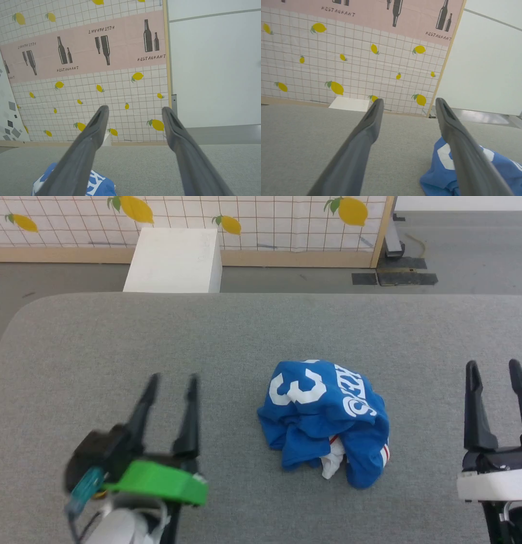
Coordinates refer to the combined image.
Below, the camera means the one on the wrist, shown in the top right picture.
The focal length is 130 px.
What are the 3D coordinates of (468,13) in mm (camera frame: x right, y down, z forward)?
(557, -615, 878)

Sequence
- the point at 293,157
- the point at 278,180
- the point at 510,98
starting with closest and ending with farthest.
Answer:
1. the point at 278,180
2. the point at 293,157
3. the point at 510,98

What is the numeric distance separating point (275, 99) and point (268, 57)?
28.5cm

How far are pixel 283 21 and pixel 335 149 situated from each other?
2.675ft

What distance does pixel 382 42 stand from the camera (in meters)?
0.795

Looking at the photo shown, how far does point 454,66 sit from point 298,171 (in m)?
1.134

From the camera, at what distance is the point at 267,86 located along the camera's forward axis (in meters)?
0.890

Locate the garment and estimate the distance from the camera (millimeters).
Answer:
[502, 169], 180 millimeters

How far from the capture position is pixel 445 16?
29.32 inches

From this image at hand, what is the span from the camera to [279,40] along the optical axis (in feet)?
2.516

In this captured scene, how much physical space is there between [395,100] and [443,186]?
30.47 inches

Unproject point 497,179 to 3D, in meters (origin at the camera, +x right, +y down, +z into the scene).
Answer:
(0.042, 0.033, 0.048)

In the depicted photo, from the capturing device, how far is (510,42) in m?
0.978

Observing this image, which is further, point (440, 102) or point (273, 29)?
point (273, 29)

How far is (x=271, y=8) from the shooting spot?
69.0cm

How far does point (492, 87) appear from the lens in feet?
3.812

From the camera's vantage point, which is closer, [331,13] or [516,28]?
[331,13]

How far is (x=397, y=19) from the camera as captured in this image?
743mm
